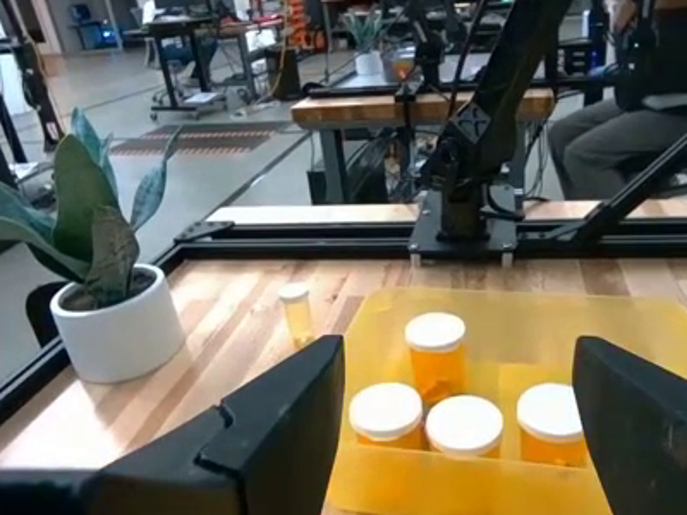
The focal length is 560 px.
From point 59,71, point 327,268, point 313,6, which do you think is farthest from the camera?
point 59,71

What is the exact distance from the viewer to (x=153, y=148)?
4810 millimetres

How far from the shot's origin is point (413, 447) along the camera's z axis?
13.44 inches

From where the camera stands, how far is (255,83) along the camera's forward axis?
18.511ft

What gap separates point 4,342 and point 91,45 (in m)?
4.200

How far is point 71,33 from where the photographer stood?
18.564 feet

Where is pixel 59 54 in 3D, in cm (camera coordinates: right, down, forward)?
(-273.3, -198.1, 583.4)

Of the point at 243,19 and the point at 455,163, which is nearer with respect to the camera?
the point at 455,163

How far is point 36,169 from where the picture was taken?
4246 mm

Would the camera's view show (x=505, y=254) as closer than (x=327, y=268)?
Yes

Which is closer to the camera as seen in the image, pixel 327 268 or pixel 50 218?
pixel 50 218

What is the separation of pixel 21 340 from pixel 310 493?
8.963 feet

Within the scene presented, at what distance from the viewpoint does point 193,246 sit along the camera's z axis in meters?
0.773

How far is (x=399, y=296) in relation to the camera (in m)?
0.487

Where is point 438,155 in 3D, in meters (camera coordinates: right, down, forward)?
(0.111, -0.118, 0.635)

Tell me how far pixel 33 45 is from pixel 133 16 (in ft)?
4.971

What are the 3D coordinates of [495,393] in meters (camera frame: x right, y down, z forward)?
(0.125, 0.112, 0.442)

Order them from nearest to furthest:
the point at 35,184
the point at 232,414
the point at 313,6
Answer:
the point at 232,414 → the point at 35,184 → the point at 313,6

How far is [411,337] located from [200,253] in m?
0.436

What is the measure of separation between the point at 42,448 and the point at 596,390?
0.491 meters

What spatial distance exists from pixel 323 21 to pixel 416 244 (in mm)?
4986

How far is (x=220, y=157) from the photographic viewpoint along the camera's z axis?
4338 mm

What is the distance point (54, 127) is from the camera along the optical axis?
4901 millimetres
